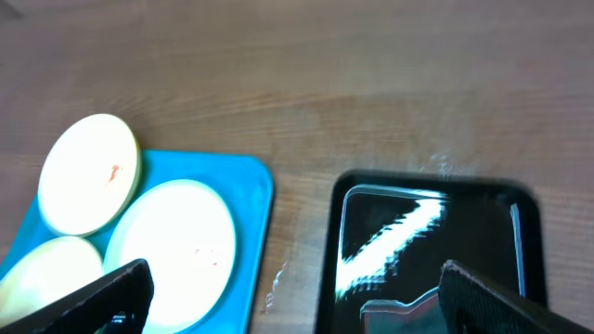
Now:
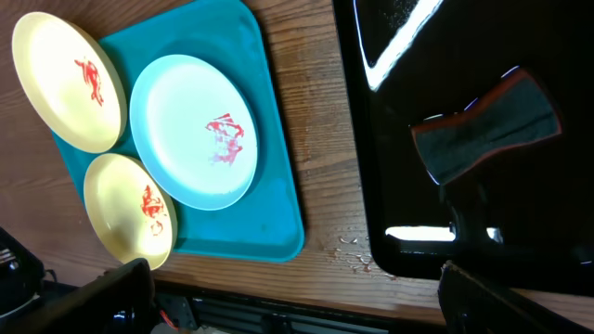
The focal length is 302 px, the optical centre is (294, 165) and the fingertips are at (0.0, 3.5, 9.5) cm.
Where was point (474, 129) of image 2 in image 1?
[416, 324]
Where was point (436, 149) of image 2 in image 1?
[383, 332]
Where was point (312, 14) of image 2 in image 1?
[313, 196]
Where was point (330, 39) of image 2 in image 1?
[321, 218]
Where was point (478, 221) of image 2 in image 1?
out of view
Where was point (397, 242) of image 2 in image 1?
out of view
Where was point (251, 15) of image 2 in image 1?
[270, 181]
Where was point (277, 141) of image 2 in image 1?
[245, 286]
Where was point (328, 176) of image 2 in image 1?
out of view
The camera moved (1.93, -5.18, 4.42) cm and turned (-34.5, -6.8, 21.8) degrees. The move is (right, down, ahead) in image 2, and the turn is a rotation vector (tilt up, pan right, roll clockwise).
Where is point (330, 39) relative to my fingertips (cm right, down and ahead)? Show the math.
Same point in image 1: (321, 218)
Lens distortion: small
With the camera's turn undone = (321, 218) rotated by (34.5, 6.8, -21.8) degrees = (344, 7)
Parallax in y = 7 - 39 = -32 px
Pixels from centre = 7 - 165 = -158 px
Depth = (focal length × move down - pixels from centre × move ahead) / parallax = (302 × (-5.18) - (-158) × 4.42) / (-32) = (-1564.36 - (-698.36)) / (-32) = -866 / (-32) = 27.1 cm
Right of the camera = (x - centre x) × depth / focal length = (330 - 294) × 27.1 / 302 = 3.2 cm
Down from the camera = (y - centre y) × depth / focal length = (39 - 165) × 27.1 / 302 = -11.3 cm
From the fingertips = (right, down, depth) - fingertips = (3.2, -11.3, 27.1) - (0.0, 3.5, 9.5) = (3.2, -14.8, 17.6) cm
Between the fingers? no
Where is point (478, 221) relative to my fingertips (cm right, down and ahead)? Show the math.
Same point in image 1: out of view, so can't triangulate
Depth ≈ 26.8 cm
Right of the camera ≈ 16.5 cm
Down from the camera ≈ 5.0 cm
From the fingertips = (right, down, depth) - fingertips = (16.5, 5.0, 26.8) - (0.0, 3.5, 9.5) = (16.5, 1.5, 17.3) cm
Between the fingers? no
